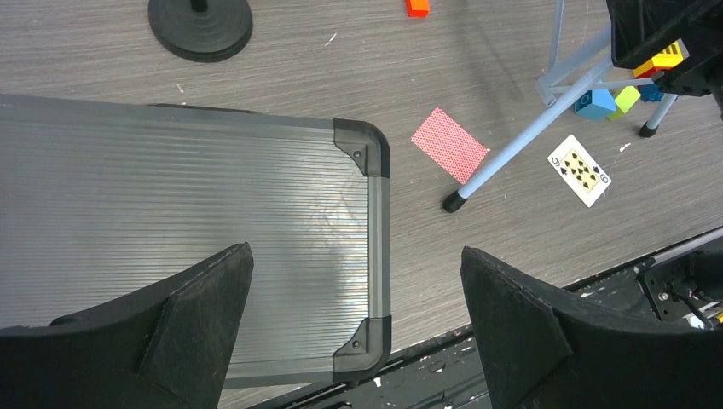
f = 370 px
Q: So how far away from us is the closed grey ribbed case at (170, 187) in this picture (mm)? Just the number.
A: 263
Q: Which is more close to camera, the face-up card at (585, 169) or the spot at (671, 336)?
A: spot at (671, 336)
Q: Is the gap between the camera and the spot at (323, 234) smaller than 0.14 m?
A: No.
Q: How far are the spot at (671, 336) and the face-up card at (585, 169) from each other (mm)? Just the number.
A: 539
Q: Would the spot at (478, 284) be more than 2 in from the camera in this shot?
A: Yes.
